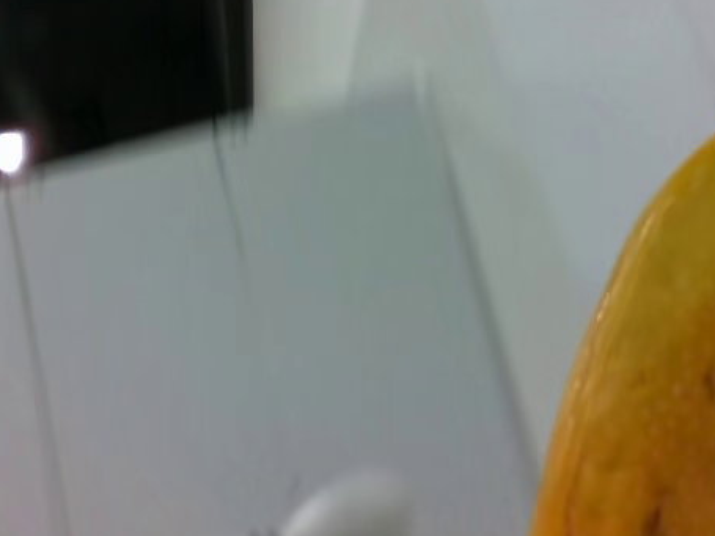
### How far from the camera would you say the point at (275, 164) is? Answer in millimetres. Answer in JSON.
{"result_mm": 1230}

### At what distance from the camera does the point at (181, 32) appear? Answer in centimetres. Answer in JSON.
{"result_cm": 432.8}

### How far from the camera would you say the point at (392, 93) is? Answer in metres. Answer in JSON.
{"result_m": 1.285}

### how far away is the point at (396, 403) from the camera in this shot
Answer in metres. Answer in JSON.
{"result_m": 1.127}

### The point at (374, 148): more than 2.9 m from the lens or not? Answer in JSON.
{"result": false}

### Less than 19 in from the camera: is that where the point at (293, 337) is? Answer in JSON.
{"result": false}

